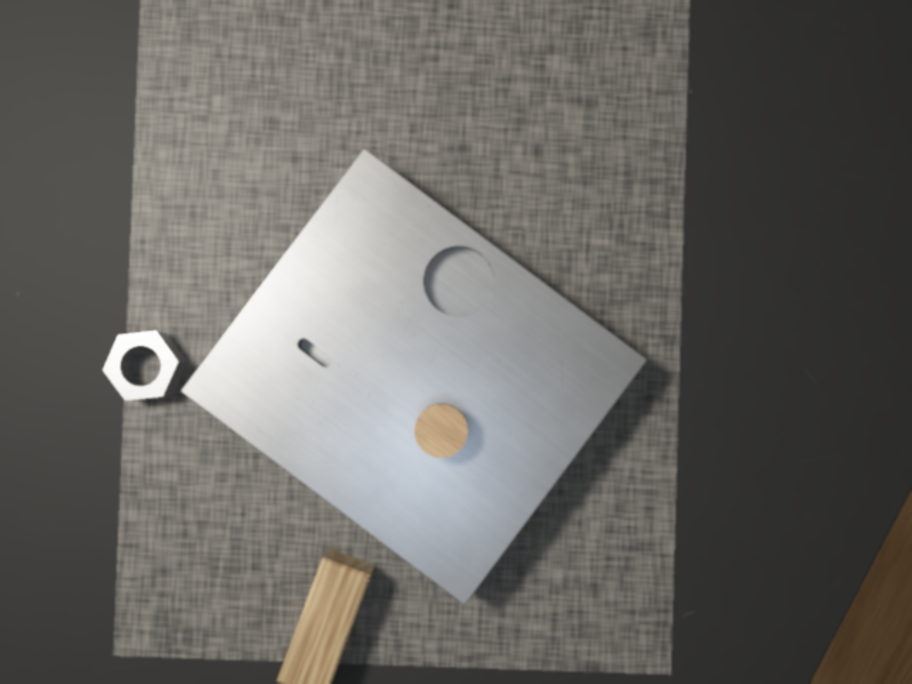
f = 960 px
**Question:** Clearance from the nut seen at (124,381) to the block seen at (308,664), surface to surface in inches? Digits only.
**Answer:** 5.3

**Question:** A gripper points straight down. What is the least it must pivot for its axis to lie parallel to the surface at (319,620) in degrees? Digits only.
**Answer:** 90

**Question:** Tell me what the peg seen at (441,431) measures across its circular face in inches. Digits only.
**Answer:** 1.2

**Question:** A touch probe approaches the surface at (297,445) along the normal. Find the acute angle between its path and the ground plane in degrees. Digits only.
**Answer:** 90

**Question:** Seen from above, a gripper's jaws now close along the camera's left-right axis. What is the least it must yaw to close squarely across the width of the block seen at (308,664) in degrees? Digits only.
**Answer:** 21

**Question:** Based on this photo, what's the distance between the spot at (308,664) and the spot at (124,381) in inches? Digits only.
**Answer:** 7.8

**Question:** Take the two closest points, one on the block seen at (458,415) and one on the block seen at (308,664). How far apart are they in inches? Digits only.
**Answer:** 0.8

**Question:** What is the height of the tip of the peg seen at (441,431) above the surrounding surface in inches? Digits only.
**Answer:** 0.7

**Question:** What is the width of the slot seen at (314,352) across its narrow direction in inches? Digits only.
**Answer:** 0.3

